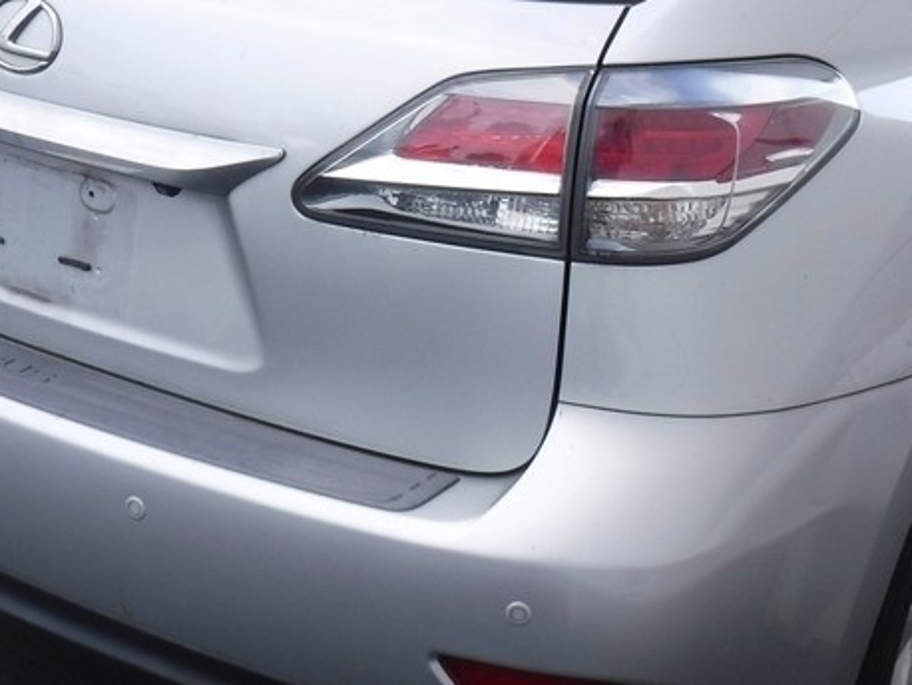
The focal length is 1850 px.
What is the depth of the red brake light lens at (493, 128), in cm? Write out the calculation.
Edges: (403, 134), (566, 148)
Real size ~ 18.3 cm
Apparent size = sqrt((566 - 403)**2 + (148 - 134)**2) = 164 px
Depth = focal length * real size / apparent size = 1850 * 18.3 / 164 = 206.4 cm
